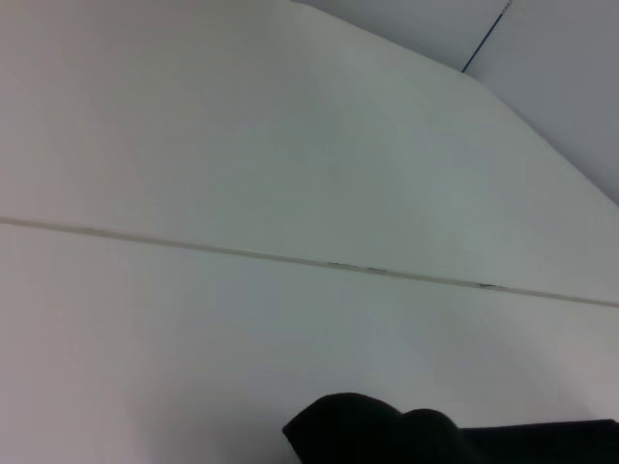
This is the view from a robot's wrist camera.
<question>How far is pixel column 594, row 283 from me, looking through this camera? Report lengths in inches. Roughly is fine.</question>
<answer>22 in</answer>
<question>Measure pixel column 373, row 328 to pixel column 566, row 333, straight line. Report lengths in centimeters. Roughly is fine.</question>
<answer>20 cm</answer>
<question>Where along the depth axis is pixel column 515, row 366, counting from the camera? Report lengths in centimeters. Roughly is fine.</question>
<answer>37 cm</answer>
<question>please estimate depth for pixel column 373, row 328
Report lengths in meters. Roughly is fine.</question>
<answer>0.33 m</answer>
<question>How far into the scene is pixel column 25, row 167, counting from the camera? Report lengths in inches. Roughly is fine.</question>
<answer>11 in</answer>
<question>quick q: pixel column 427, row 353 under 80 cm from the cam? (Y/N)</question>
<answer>Y</answer>
